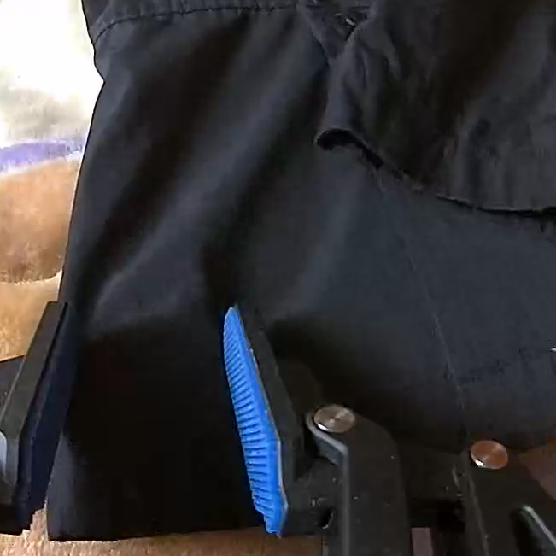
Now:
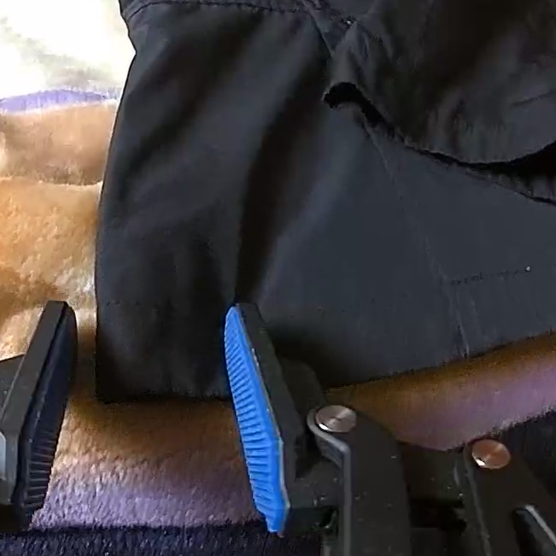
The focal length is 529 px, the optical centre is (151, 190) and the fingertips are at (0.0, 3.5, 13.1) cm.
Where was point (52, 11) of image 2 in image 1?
[17, 31]
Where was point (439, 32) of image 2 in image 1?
[454, 24]
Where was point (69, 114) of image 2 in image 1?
[30, 179]
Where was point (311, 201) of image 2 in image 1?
[307, 270]
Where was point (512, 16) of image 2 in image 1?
out of view
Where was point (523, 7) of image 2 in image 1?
out of view
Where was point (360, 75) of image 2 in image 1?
[358, 112]
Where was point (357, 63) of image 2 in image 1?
[354, 96]
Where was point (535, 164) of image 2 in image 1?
out of view
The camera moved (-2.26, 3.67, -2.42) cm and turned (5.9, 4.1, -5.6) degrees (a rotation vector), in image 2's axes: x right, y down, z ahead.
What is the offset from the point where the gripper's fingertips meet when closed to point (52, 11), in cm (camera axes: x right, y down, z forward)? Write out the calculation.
In image 1: (17, 31)
Lens distortion: noticeable, but triangulation still works here
Without the rotation = (17, 31) rotated by (-5.9, -4.1, 5.6) degrees = (-6, 72)
Shift in y = 72 − 11 = 61 px
Pixels from centre = 72 − 190 = -118 px
Depth = (focal length × move down − pixels from centre × move ahead) / shift = (529 × 3.67 − (-118) × (-2.42)) / 61 = (1941.43 − 285.56) / 61 = 1655.87 / 61 = 27.1 cm
Right of the camera ≈ -5.3 cm
Down from the camera ≈ -9.6 cm
Offset = (right, down, depth) − fingertips = (-5.3, -9.6, 27.1) − (0.0, 3.5, 13.1) = (-5.3, -13.1, 14.0) cm
Between the fingers? no
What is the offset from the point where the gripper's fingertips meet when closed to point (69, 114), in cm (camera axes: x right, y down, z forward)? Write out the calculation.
In image 1: (30, 179)
Lens distortion: small
Without the rotation = (30, 179) rotated by (-5.9, -4.1, 5.6) degrees = (-12, 220)
Shift in y = 220 − 114 = 106 px
Pixels from centre = 220 − 190 = 30 px
Depth = (focal length × move down − pixels from centre × move ahead) / shift = (529 × 3.67 − 30 × (-2.42)) / 106 = (1941.43 − (-72.6)) / 106 = 2014.03 / 106 = 19.0 cm
Right of the camera = (x − centre x) × depth / focal length = (69 − 151) × 19.0 / 529 = -2.9 cm
Down from the camera = (y − centre y) × depth / focal length = (114 − 190) × 19.0 / 529 = -2.7 cm
Offset = (right, down, depth) − fingertips = (-2.9, -2.7, 19.0) − (0.0, 3.5, 13.1) = (-2.9, -6.2, 5.9) cm
Between the fingers? no
